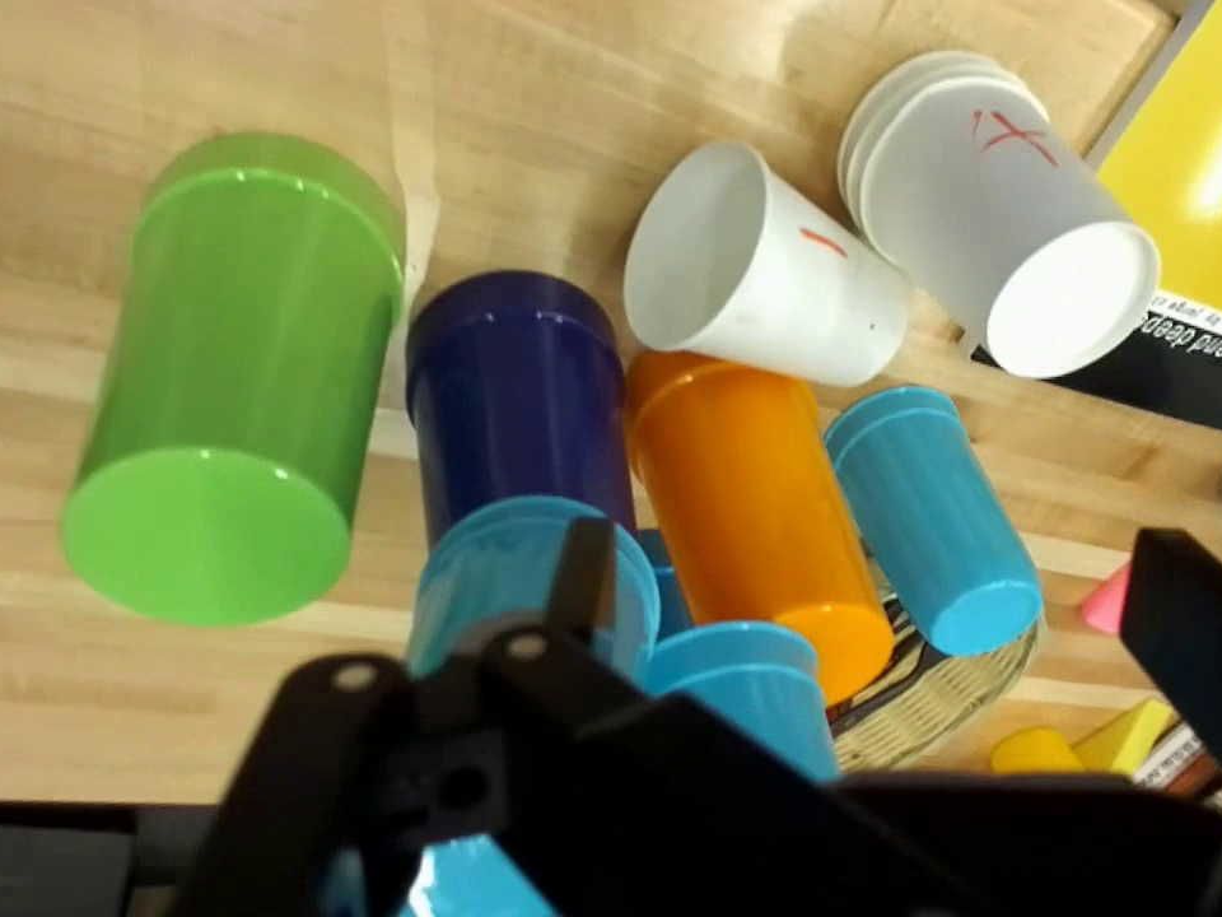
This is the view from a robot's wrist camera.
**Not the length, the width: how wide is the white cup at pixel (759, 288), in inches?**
~2.6 inches

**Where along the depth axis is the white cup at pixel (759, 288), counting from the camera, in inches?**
~12.4 inches

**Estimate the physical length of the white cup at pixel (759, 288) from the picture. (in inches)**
~4.3 inches

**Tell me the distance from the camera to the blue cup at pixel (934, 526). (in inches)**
~16.2 inches

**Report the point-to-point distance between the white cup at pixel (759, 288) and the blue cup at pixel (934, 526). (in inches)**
~6.0 inches

